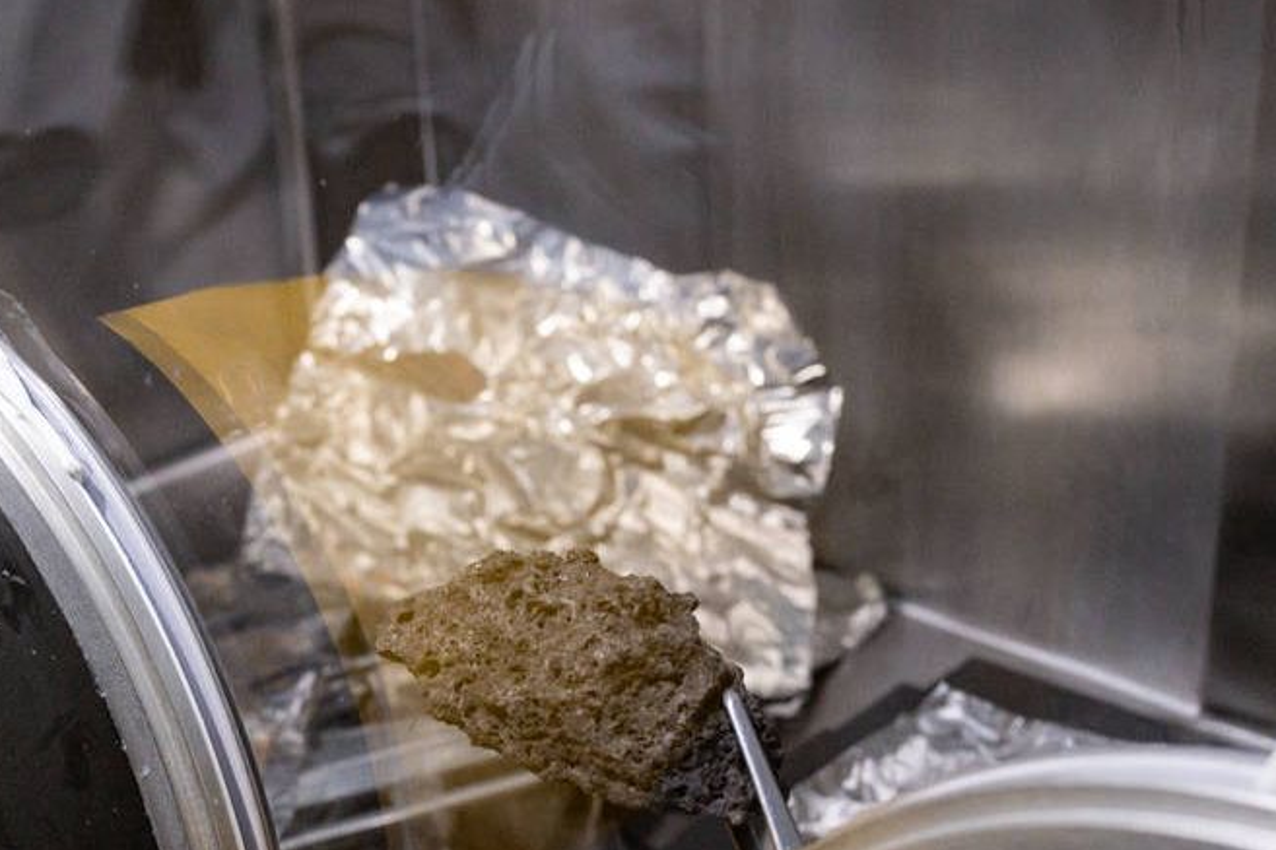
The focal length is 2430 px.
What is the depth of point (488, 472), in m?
0.91
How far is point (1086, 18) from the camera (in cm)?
84.1
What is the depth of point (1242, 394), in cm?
84.4
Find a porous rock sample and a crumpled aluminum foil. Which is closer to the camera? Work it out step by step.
Porous rock sample: at (579, 678), depth ≈ 59.0 cm
Crumpled aluminum foil: at (554, 422), depth ≈ 94.9 cm
Depths: 59.0 < 94.9
Closer to the camera: porous rock sample
